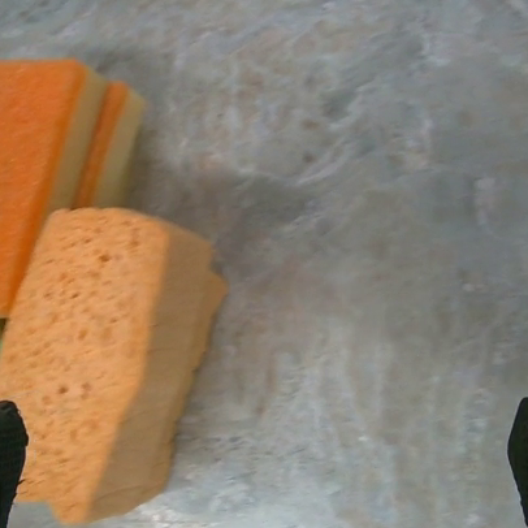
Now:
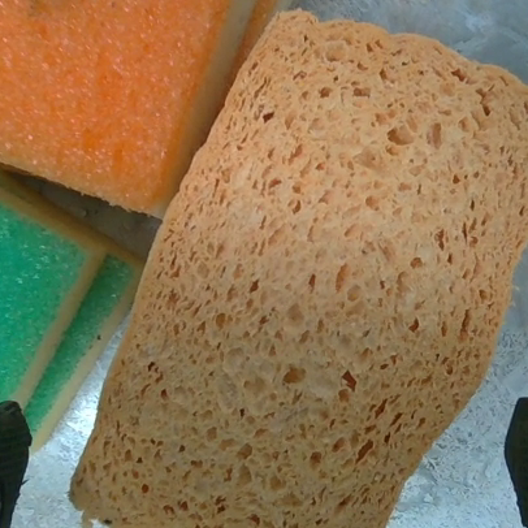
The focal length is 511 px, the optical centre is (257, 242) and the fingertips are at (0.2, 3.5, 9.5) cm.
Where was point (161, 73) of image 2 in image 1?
[7, 250]
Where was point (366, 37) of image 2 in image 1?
[89, 215]
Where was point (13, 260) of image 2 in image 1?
out of view
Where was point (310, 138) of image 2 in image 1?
[67, 268]
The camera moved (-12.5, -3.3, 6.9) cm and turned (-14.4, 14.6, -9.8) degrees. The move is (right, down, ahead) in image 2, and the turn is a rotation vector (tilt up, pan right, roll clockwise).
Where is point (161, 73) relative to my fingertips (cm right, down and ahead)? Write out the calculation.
In image 1: (7, 250)
Lens distortion: small
With the camera's turn undone = (7, 250) rotated by (14.4, -14.6, 9.8) degrees = (-183, 41)
Parallax in x = -183 - 161 = -344 px
Pixels from centre = -183 - 257 = -440 px
Depth = (focal length · move right - pixels from centre · move ahead) / parallax = (511 · (-12.5) - (-440) · 6.9) / (-344) = (-6387.5 - (-3036)) / (-344) = -3351.5 / (-344) = 9.7 cm
Right of the camera = (x - centre x) · depth / focal length = (161 - 257) · 9.7 / 511 = -1.8 cm
Down from the camera = (y - centre y) · depth / focal length = (73 - 242) · 9.7 / 511 = -3.2 cm
Offset = (right, down, depth) - fingertips = (-1.8, -3.2, 9.7) - (0.2, 3.5, 9.5) = (-2.0, -6.7, 0.2) cm
Between the fingers? no
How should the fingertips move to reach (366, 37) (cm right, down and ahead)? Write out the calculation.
In image 1: (89, 215)
Lens distortion: small
With the camera's turn undone = (89, 215) rotated by (14.4, -14.6, 9.8) degrees = (-67, 21)
Parallax in x = -67 - 366 = -433 px
Pixels from centre = -67 - 257 = -324 px
Depth = (focal length · move right - pixels from centre · move ahead) / parallax = (511 · (-12.5) - (-324) · 6.9) / (-433) = (-6387.5 - (-2235.6)) / (-433) = -4151.9 / (-433) = 9.6 cm
Right of the camera = (x - centre x) · depth / focal length = (366 - 257) · 9.6 / 511 = 2.0 cm
Down from the camera = (y - centre y) · depth / focal length = (37 - 242) · 9.6 / 511 = -3.9 cm
Offset = (right, down, depth) - fingertips = (2.0, -3.9, 9.6) - (0.2, 3.5, 9.5) = (1.8, -7.4, 0.1) cm
Between the fingers? no
